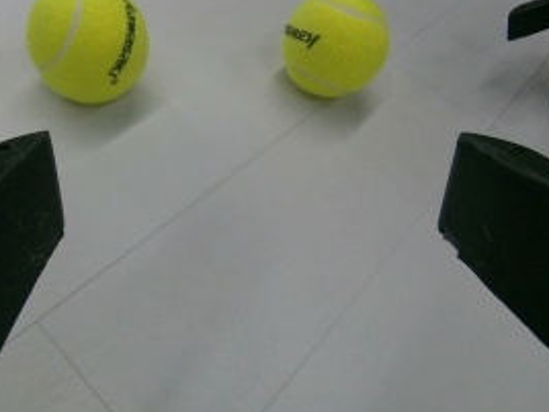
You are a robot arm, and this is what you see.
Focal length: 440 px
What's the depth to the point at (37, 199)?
Around 8.2 centimetres.
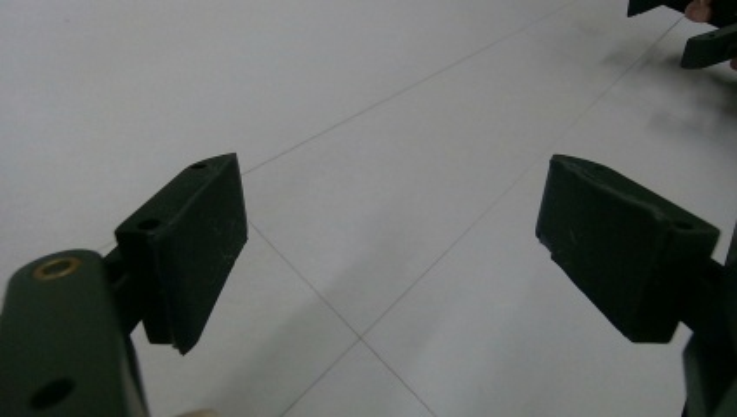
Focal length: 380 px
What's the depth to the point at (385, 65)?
Around 25.7 centimetres.
